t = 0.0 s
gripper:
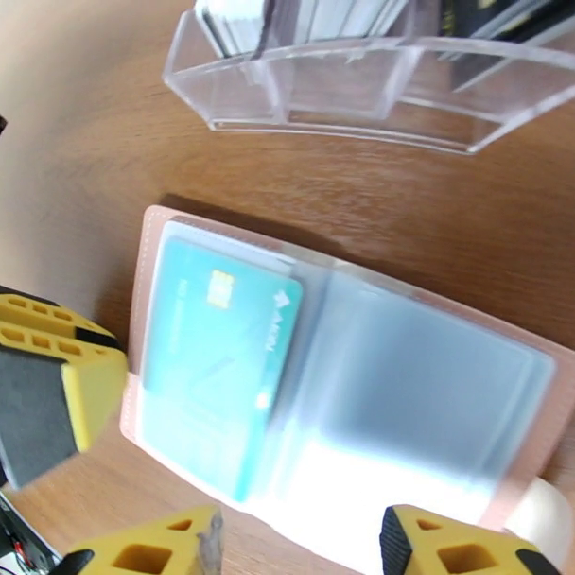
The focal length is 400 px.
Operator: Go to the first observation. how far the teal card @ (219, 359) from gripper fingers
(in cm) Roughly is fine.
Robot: 7 cm
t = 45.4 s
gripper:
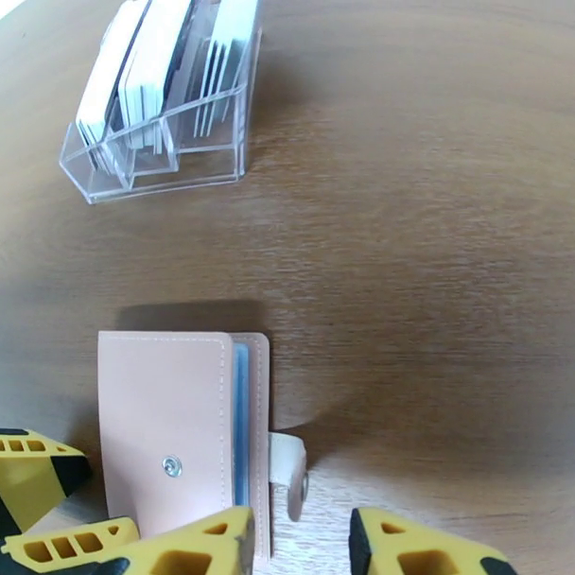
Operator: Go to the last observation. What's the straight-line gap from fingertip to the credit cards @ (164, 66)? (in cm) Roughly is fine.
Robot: 15 cm
